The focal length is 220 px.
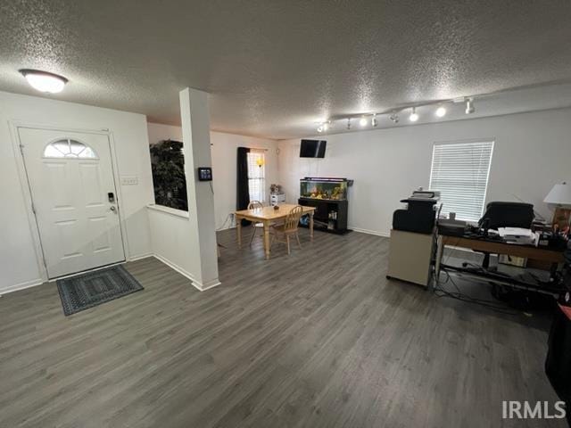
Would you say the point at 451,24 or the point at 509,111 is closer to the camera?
the point at 451,24

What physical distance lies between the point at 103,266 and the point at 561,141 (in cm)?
709

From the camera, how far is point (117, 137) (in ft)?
11.2

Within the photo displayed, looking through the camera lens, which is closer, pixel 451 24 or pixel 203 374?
pixel 451 24

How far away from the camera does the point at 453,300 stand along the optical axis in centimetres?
259

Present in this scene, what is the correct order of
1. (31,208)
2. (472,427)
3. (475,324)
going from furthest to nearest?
(31,208), (475,324), (472,427)

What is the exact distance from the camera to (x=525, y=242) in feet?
7.63

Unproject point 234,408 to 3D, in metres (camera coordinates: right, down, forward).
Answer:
(-0.32, 1.23, 1.42)

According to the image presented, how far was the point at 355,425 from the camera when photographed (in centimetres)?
131

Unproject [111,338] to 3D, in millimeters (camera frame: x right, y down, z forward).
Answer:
(-1560, 1119, 2018)

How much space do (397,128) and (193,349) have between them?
5.05 metres

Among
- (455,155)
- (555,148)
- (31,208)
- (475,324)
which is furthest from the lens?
(455,155)

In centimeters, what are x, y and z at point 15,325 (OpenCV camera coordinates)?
(-262, 108, 218)

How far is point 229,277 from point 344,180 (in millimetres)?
3549

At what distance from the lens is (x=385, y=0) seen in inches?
45.9

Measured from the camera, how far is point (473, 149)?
13.0ft

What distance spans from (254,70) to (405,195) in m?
4.00

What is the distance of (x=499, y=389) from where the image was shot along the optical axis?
5.03 ft

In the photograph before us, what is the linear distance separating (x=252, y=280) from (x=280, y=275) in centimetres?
41

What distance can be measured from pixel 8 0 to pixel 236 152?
4.60 m

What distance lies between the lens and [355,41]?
155cm

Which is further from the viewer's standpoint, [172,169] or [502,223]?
[172,169]

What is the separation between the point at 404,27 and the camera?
1389 mm
